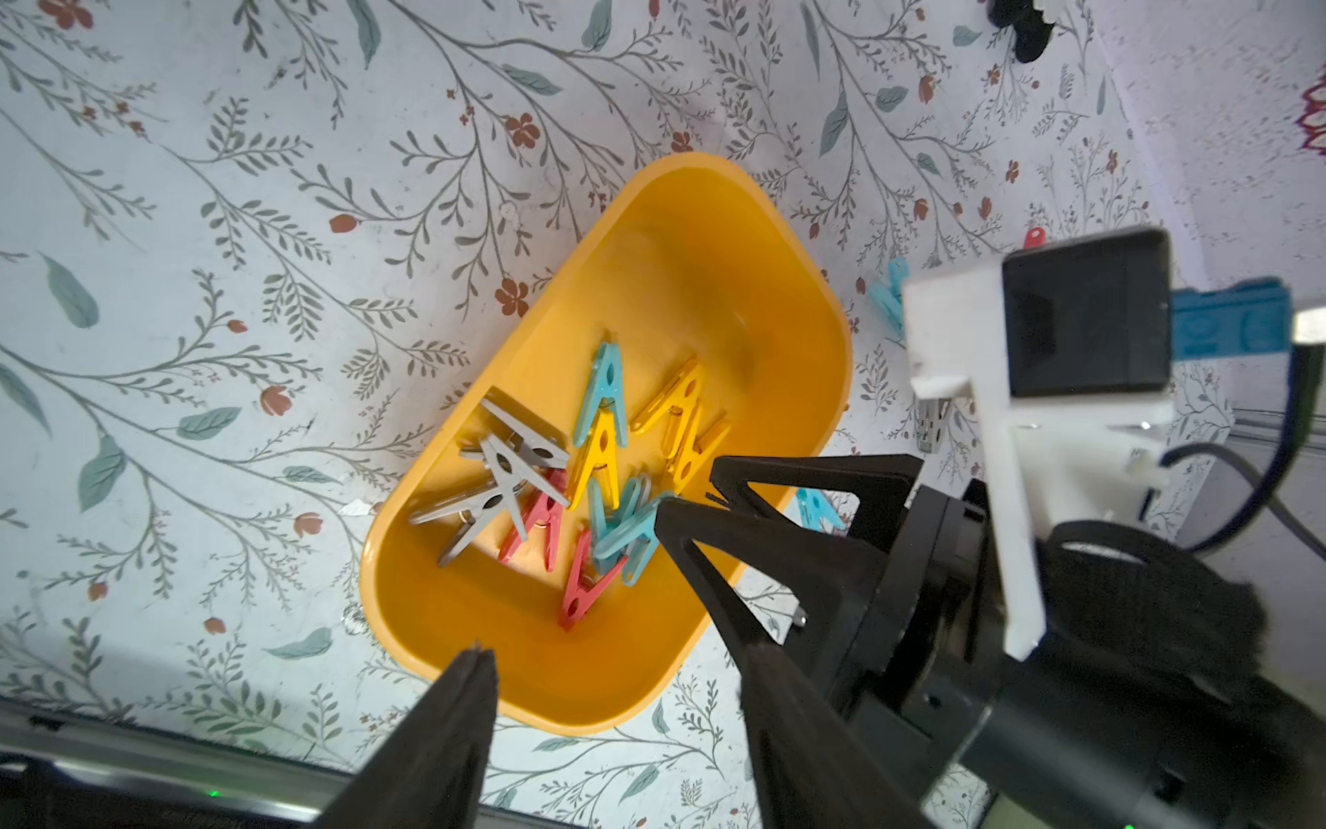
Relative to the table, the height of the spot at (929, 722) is 18.8 cm.
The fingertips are 16.9 cm off the table.
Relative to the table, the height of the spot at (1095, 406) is 20.2 cm.
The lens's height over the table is 24.5 cm.
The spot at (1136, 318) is 20.3 cm above the table.
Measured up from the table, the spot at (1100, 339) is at 20.1 cm.
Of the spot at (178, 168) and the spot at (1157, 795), the spot at (178, 168) is lower.
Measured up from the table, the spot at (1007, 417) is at 19.1 cm.
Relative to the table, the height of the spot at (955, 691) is 19.1 cm.
